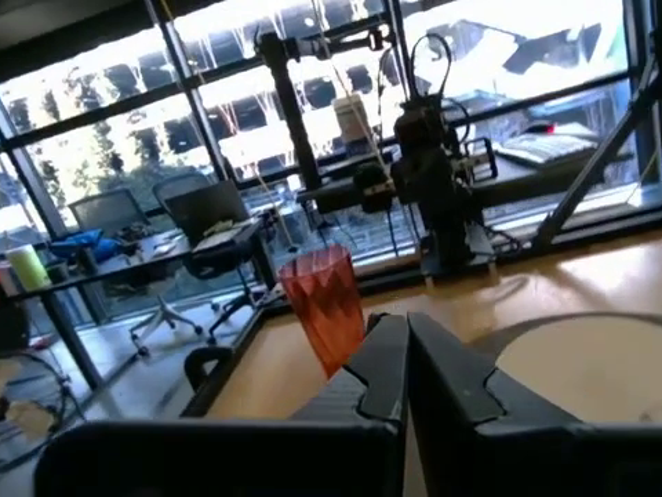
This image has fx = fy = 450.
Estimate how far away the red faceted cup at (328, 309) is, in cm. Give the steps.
Physical size ≈ 7.7 cm
Edge pixels: (301, 322), (359, 295)
Size in pixels = √((359 - 301)² + (322 - 295)²) = 64 px
Depth = focal length × physical size / size in pixels = 450 × 7.7 / 64 = 54.1 cm
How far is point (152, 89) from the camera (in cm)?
318.0
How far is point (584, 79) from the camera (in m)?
2.927
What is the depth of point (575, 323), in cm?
42.4
